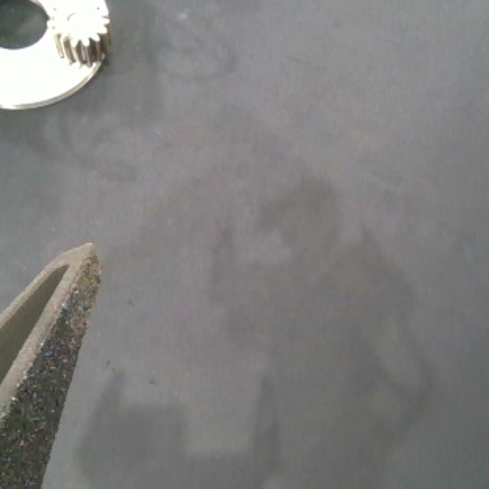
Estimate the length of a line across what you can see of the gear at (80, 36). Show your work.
Real span ≈ 3.9 cm
Edges: (54, 39), (109, 34)
Apparent span = √((109 - 54)² + (39 - 34)²) = 55 px
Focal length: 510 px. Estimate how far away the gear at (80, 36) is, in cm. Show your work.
Depth = focal length · real span / apparent span = 510 · 3.9 / 55 = 36.2 cm
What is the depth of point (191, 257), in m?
0.37
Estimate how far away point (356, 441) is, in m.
0.37
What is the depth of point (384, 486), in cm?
36.3
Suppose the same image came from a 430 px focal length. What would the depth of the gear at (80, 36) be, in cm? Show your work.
Depth = focal length · real span / apparent span = 430 · 3.9 / 55 = 30.5 cm
